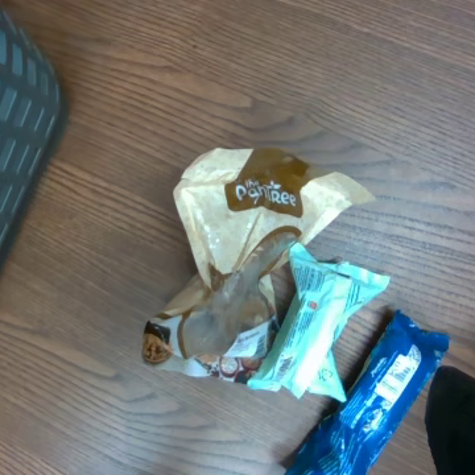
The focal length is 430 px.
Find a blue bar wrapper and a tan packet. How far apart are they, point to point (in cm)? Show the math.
Blue bar wrapper: pixel (343, 447), depth ≈ 33.9 cm
Tan packet: pixel (257, 202), depth ≈ 31.2 cm
Gap across the image ≈ 20.6 cm
Depth gap = 33.9 − 31.2 = 2.7 cm
Total distance = √(gap across the image² + depth gap²) = √(20.6² + 2.7²) = 20.8 cm
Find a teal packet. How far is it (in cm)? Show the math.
Pixel: (337, 285)
Edges: (293, 393), (340, 263)
Size in pixels = √((340 − 293)² + (393 − 263)²) = 138 px
Real size ≈ 11.2 cm
Distance from the camera = focal length × real size / size in pixels = 430 × 11.2 / 138 = 34.9 cm
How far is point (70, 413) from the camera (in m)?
0.420
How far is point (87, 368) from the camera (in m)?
0.415
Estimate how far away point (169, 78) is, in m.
0.394
